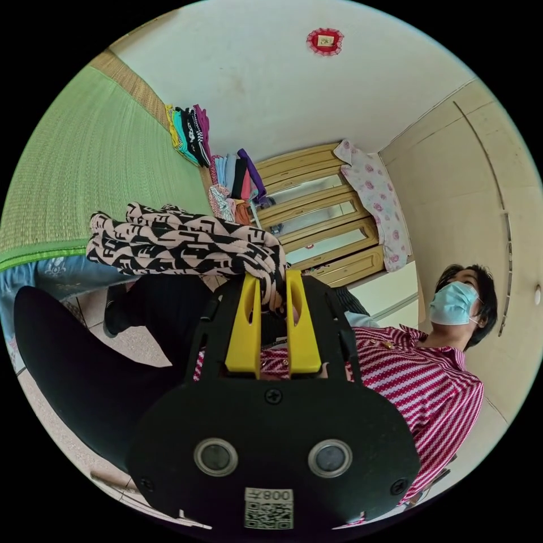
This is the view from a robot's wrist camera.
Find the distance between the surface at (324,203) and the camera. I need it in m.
1.78
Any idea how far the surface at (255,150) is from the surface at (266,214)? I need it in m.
0.79
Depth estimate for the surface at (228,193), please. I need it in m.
1.23
